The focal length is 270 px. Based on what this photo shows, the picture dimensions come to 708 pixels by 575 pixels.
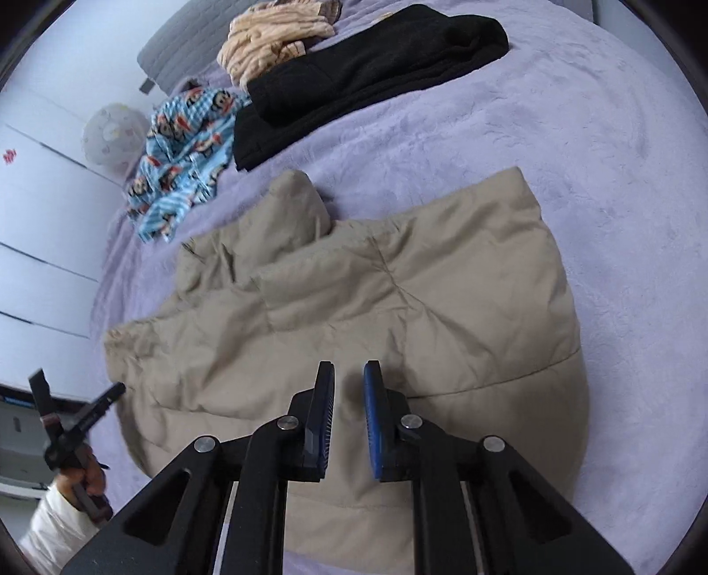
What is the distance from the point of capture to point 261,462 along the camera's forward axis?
6.0 cm

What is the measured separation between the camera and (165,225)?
461 mm

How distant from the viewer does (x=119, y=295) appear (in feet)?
1.772

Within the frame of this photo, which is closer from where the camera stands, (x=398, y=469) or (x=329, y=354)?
(x=398, y=469)

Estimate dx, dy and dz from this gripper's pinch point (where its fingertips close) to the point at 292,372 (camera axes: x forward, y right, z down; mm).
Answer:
(49, -38, 12)

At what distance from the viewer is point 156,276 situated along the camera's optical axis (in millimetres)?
428

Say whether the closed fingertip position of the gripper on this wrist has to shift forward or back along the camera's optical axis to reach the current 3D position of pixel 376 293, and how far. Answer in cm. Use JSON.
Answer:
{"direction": "forward", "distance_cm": 4.7}

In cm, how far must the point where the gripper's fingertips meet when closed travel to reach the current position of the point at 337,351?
4.4

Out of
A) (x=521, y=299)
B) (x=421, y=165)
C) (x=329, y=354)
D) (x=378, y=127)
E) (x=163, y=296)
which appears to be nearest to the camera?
(x=521, y=299)

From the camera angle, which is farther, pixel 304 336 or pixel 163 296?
pixel 163 296

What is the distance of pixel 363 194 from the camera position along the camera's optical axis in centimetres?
26.5

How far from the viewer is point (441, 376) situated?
141mm

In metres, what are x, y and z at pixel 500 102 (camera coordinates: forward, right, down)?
(0.215, 0.179, -0.233)

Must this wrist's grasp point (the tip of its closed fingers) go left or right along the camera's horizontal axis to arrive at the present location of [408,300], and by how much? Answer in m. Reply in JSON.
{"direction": "right", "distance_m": 0.037}

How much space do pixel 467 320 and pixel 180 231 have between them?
493 mm

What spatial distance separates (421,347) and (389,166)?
199mm

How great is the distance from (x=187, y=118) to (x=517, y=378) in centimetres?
74.6

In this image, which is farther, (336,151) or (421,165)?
(336,151)

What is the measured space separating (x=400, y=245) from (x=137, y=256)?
2.334 feet

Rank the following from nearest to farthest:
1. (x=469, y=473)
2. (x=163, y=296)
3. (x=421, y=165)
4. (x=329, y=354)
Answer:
(x=469, y=473) < (x=329, y=354) < (x=421, y=165) < (x=163, y=296)

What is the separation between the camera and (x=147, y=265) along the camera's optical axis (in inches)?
18.14

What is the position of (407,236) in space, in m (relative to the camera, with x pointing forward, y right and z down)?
(0.166, 0.038, -0.041)

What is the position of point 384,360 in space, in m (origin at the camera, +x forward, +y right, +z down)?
(0.157, 0.022, 0.035)

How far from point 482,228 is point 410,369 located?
95mm

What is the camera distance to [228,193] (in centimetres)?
37.1

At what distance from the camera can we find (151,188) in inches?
18.65

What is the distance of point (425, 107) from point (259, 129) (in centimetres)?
26.7
